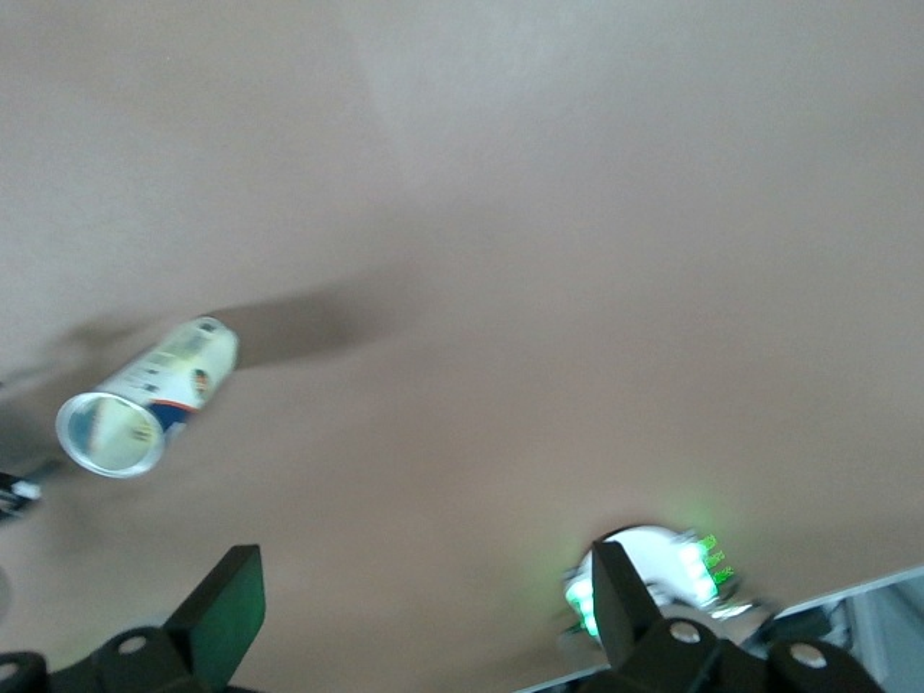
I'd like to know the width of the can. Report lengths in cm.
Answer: 8
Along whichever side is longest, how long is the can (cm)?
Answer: 20
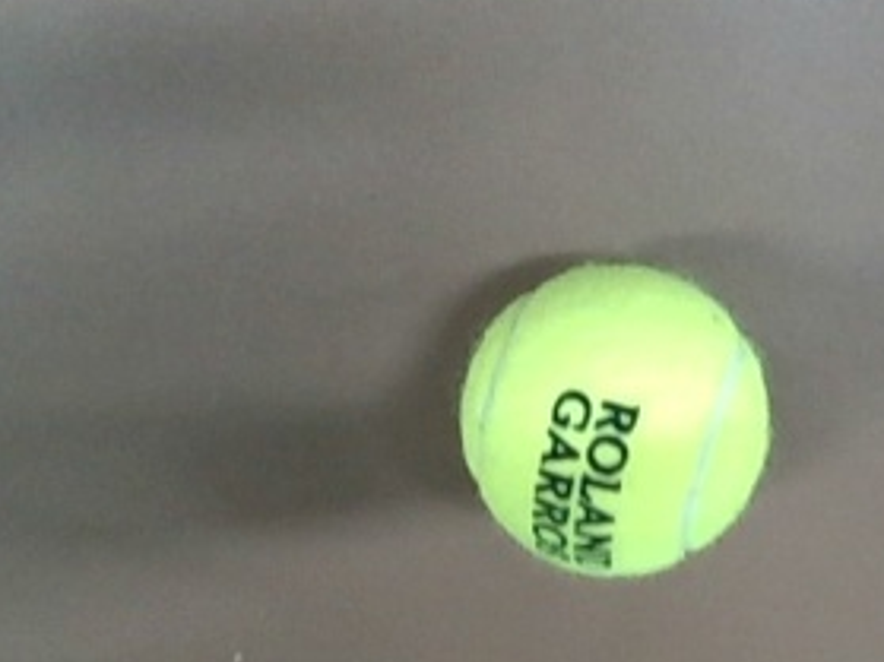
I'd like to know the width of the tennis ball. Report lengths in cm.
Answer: 7
